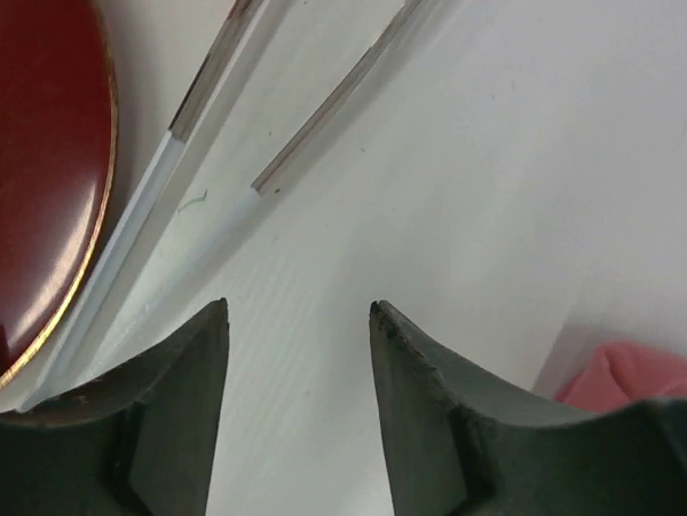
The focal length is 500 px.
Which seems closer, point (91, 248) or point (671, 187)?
point (91, 248)

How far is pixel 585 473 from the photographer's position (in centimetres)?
4.8

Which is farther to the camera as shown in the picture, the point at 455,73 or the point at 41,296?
the point at 455,73

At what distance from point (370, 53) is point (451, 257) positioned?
0.345ft

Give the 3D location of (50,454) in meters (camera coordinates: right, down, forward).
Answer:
(-0.029, 0.020, 0.047)

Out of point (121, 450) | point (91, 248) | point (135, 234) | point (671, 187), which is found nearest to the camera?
point (121, 450)

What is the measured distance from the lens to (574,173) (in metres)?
0.248

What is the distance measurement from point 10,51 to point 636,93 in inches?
11.82

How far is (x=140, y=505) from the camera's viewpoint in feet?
0.238

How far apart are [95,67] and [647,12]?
268 millimetres

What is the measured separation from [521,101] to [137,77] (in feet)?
0.605

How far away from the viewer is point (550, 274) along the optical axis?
0.247 metres

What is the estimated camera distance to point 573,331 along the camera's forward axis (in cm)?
24.8

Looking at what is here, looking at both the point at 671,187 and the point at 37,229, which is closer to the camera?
the point at 37,229

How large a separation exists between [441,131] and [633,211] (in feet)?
0.335

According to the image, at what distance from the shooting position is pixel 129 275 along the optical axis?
22.6cm

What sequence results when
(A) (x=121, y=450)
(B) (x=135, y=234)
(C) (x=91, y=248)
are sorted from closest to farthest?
(A) (x=121, y=450), (C) (x=91, y=248), (B) (x=135, y=234)

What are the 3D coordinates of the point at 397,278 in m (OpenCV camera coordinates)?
(0.025, 0.009, 0.239)

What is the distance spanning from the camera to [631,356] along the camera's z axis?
225 mm

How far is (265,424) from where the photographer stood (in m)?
0.233

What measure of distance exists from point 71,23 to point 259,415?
0.204m

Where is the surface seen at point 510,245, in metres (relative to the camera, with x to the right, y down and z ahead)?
(0.079, -0.006, 0.245)

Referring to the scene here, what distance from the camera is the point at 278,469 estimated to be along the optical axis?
23.4 centimetres
